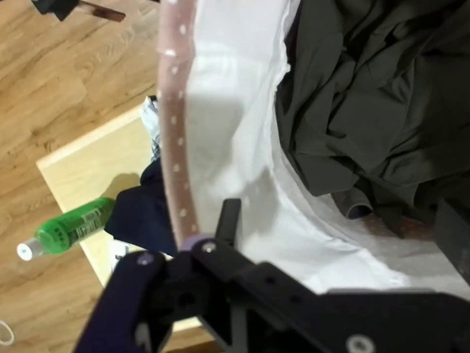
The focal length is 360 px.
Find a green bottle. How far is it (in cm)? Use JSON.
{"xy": [73, 226], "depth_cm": 67.7}
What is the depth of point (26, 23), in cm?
127.3
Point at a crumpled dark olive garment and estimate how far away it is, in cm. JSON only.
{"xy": [388, 112], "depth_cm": 41.6}
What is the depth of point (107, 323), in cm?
8.3
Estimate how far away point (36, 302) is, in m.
1.640
